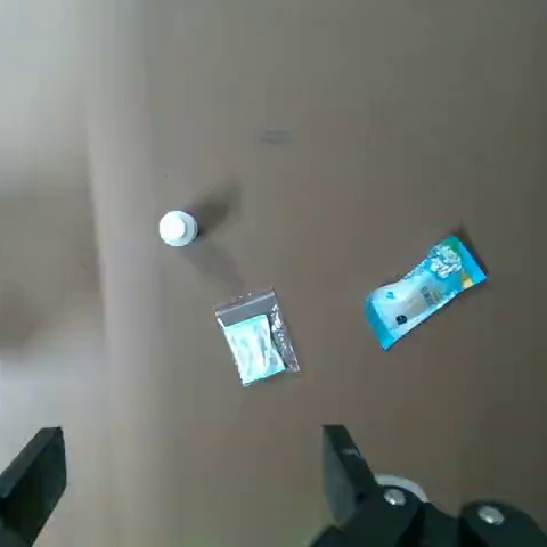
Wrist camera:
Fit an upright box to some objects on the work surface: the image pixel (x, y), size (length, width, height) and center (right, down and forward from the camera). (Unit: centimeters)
1. white bottle: [177, 228], [4.4, 4.4, 9.0], [-12.3, -5.8, 57.6] cm

